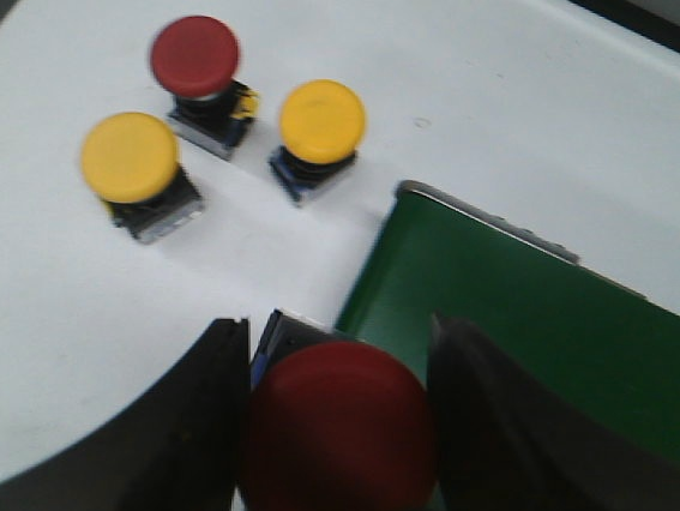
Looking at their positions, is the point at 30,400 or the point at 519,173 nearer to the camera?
the point at 30,400

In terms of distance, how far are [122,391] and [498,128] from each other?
244 millimetres

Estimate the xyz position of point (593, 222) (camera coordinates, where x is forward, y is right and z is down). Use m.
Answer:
(0.330, 0.141, -0.019)

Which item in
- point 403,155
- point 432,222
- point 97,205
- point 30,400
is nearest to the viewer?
point 432,222

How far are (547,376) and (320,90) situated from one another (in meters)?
0.15

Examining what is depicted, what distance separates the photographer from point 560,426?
0.08 meters

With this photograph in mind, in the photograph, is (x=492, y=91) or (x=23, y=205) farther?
(x=492, y=91)

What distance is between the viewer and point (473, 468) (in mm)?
98

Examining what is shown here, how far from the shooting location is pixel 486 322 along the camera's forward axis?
0.24 meters

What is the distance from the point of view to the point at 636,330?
0.803ft

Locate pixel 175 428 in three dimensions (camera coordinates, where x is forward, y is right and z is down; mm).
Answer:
(79, -22, 23)

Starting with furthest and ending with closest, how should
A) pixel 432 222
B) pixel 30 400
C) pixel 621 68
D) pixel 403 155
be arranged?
pixel 621 68, pixel 403 155, pixel 30 400, pixel 432 222

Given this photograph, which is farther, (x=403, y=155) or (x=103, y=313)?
(x=403, y=155)

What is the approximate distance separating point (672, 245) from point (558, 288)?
130mm

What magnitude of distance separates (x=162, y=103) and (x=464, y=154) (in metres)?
0.17

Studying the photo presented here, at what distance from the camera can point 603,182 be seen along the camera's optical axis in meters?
0.34

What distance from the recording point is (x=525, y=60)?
347 millimetres

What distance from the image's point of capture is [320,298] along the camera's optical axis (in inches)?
12.11

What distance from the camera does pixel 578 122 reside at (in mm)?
342

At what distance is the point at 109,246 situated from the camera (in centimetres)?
30.2

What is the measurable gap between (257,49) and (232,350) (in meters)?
0.26

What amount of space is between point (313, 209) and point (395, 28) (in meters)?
0.12

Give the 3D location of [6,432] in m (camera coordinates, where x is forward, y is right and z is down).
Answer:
(0.279, -0.154, 0.082)
